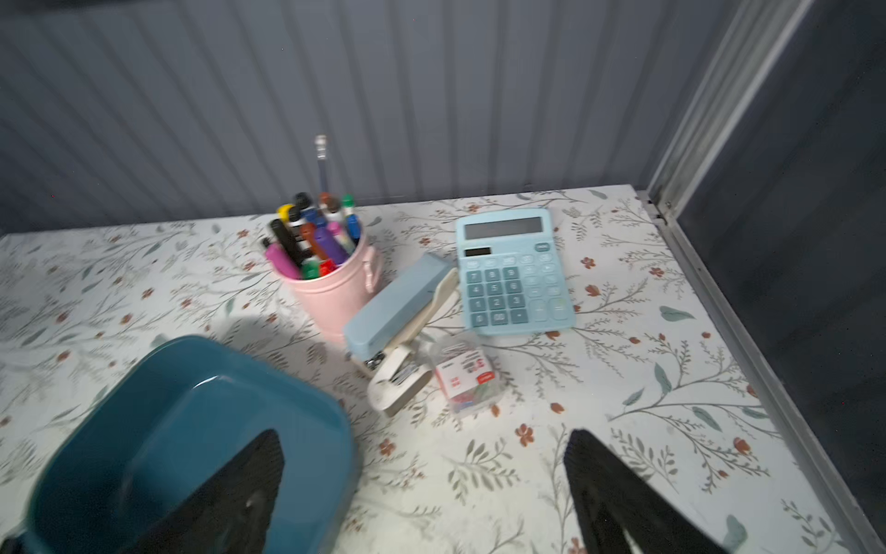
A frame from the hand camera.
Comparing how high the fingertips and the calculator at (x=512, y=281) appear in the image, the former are lower.
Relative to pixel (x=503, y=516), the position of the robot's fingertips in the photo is higher.
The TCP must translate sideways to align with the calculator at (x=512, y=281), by 3.6 inches right.
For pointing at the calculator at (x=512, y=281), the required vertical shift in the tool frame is down.
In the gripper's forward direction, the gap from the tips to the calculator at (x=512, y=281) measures 10.0 inches.
